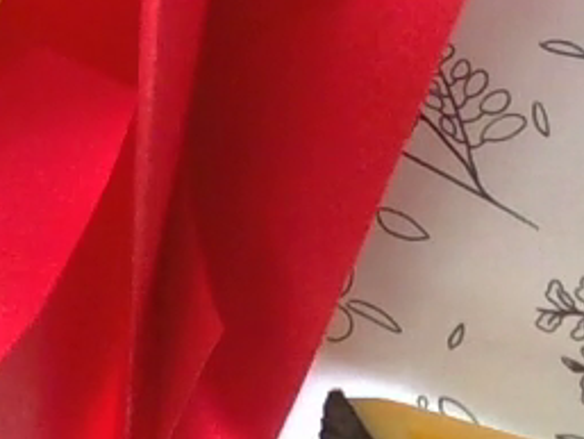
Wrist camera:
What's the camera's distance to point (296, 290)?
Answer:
9.7 centimeters
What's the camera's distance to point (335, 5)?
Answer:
8.5 centimeters
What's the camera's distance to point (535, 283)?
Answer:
10.8 centimeters
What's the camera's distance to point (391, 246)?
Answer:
11.2 centimeters
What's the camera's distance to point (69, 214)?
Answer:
9.5 centimeters
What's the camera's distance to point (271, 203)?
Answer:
9.4 centimeters
